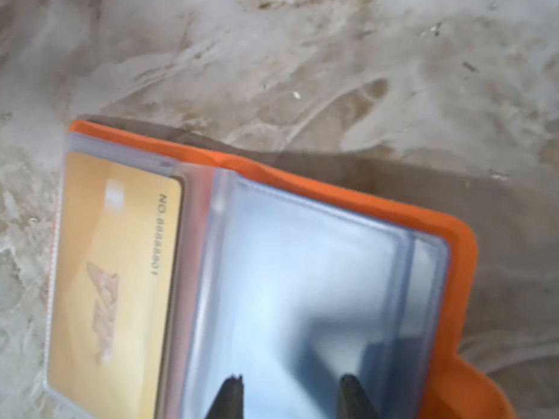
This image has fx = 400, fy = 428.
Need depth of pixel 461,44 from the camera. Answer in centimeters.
Roughly 9.8 centimeters.
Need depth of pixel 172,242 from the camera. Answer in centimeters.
Roughly 12.6 centimeters.
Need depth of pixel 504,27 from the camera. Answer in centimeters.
Roughly 9.4 centimeters.
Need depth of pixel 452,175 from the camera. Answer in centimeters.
Roughly 10.4 centimeters.
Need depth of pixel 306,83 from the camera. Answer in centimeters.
Roughly 11.6 centimeters.
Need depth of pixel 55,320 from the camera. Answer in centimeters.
Roughly 15.6 centimeters.
